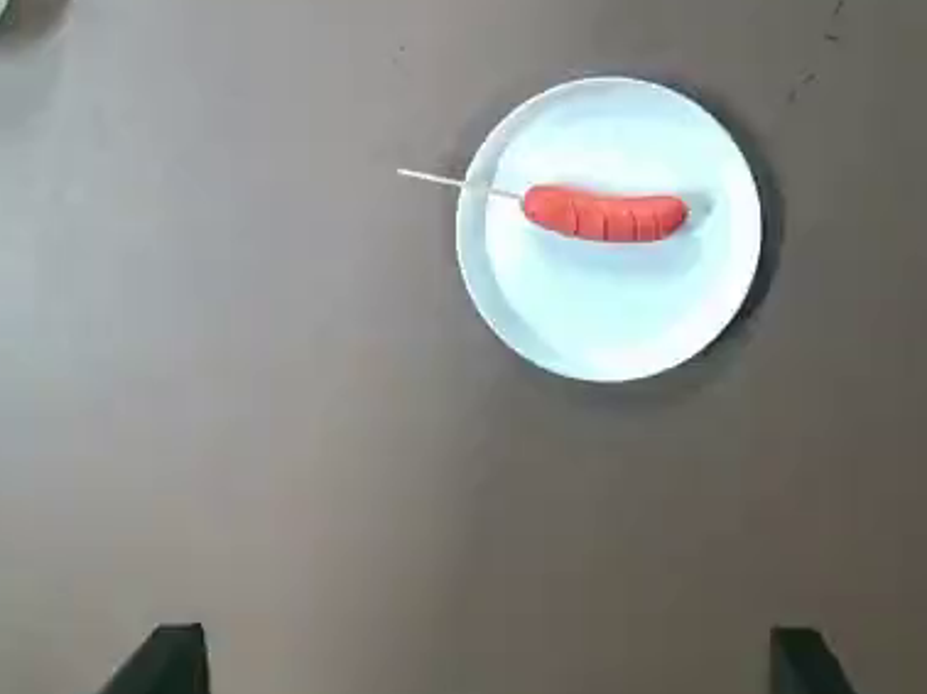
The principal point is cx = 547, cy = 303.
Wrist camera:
Vector, fingertips to the red sausage, camera axes x right, y down, z forward, cm. Answer: (2.2, -10.8, 40.4)
